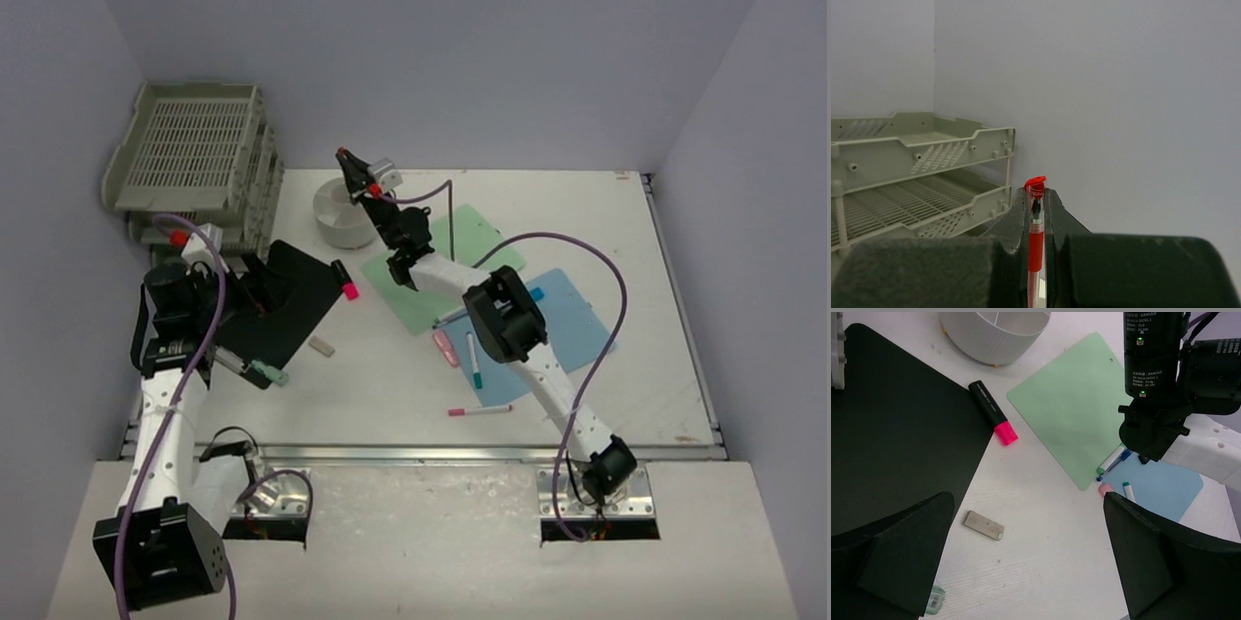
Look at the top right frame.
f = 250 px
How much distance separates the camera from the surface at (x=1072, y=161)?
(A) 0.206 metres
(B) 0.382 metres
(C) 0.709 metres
(B) 0.382 metres

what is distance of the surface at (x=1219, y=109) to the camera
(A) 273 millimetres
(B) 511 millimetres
(A) 273 millimetres

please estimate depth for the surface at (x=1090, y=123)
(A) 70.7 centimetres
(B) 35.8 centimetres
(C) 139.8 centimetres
(B) 35.8 centimetres

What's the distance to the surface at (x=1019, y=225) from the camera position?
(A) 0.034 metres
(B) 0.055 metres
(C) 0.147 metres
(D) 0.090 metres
(D) 0.090 metres

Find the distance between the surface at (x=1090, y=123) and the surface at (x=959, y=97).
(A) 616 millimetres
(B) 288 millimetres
(B) 288 millimetres

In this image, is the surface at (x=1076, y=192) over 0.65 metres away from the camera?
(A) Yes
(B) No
(B) No

